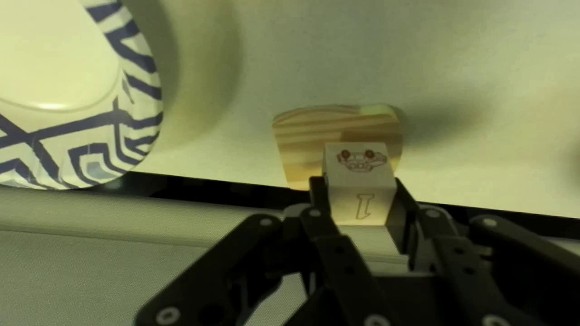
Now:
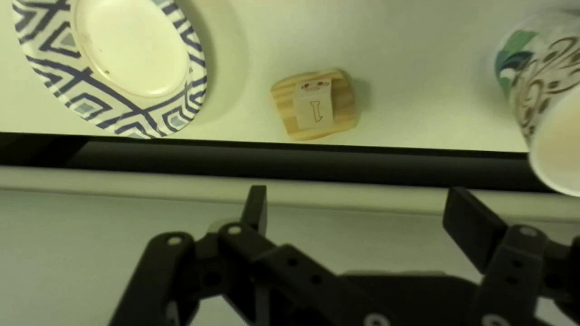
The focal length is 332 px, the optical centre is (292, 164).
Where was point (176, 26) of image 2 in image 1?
[98, 19]
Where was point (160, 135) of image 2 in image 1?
[66, 187]
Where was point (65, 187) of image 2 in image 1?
out of view
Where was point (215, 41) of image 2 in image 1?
[177, 33]
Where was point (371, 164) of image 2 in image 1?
hidden
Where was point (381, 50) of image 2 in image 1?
[472, 91]
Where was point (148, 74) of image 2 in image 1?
[36, 72]
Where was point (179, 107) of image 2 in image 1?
[103, 147]
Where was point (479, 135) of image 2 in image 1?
[541, 201]
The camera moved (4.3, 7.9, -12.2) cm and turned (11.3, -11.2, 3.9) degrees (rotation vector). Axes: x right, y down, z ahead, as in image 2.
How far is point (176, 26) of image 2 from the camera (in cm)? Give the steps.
In image 1: (98, 19)
Lens distortion: small
Corrected for the turn = (98, 19) rotated by (-11.3, 11.2, -3.9) degrees = (179, 110)
Shift in y = 110 - 26 = 84 px
Pixels from centre = 110 - 164 = -54 px
Depth = (focal length * move down - pixels from centre * move ahead) / shift = (332 * 7.9 - (-54) * (-12.2)) / 84 = (2622.8 - 658.8) / 84 = 1964 / 84 = 23.4 cm
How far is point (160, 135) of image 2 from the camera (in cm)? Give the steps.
In image 1: (66, 187)
Lens distortion: small
Corrected for the turn = (66, 187) rotated by (-11.3, 11.2, -3.9) degrees = (149, 261)
Shift in y = 261 - 135 = 126 px
Pixels from centre = 261 - 164 = 97 px
Depth = (focal length * move down - pixels from centre * move ahead) / shift = (332 * 7.9 - 97 * (-12.2)) / 126 = (2622.8 - (-1183.4)) / 126 = 3806.2 / 126 = 30.2 cm
